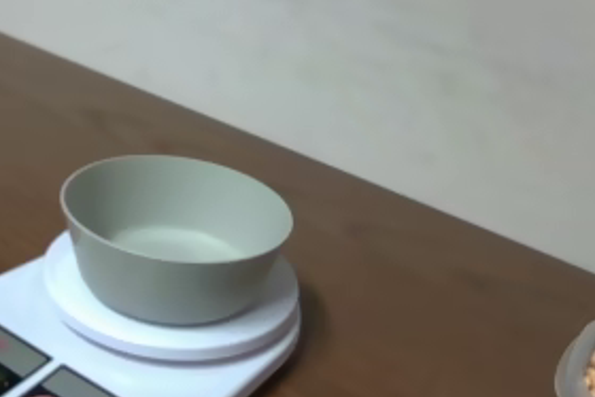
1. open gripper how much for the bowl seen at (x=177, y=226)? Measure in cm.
10.9 centimetres
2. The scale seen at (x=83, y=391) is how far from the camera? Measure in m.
0.321 metres
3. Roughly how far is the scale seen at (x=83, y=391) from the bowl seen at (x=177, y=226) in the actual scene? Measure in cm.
12.8 centimetres
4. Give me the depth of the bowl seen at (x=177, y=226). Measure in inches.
16.3 inches
